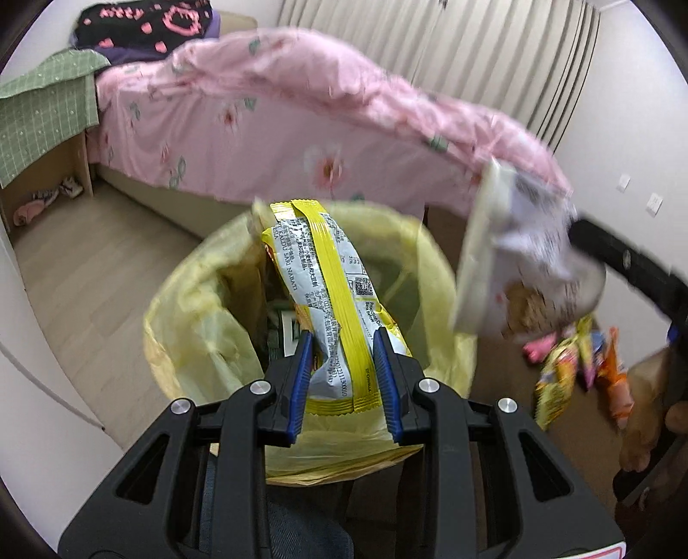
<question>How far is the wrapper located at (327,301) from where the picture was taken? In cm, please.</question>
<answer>12.6 cm</answer>
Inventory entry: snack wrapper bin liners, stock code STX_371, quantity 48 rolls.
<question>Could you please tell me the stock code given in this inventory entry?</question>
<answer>STX_371</answer>
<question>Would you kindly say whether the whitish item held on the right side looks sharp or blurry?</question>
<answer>Blurry</answer>
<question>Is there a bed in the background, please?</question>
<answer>Yes, there is</answer>
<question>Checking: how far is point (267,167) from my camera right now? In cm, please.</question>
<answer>59.2 cm</answer>
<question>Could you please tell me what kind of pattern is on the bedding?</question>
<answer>Floral print</answer>
